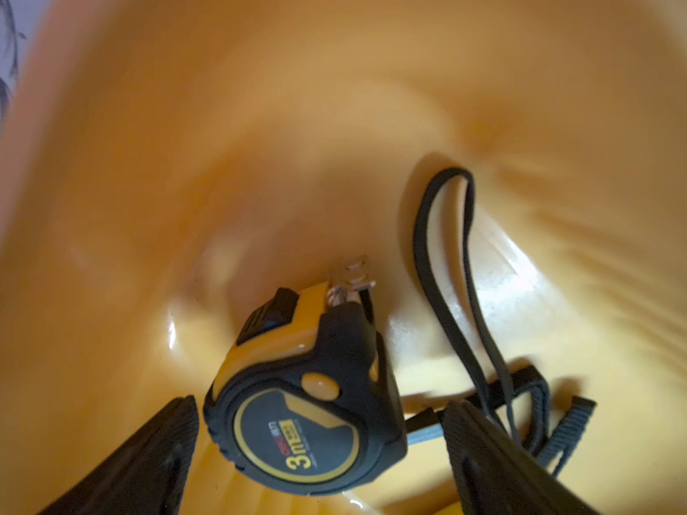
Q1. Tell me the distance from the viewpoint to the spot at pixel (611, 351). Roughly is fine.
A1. Roughly 108 millimetres.

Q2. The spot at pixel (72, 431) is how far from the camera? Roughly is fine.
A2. Around 86 millimetres.

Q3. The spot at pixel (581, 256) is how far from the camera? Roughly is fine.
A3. Roughly 98 millimetres from the viewpoint.

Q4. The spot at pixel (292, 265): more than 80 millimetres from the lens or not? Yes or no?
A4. yes

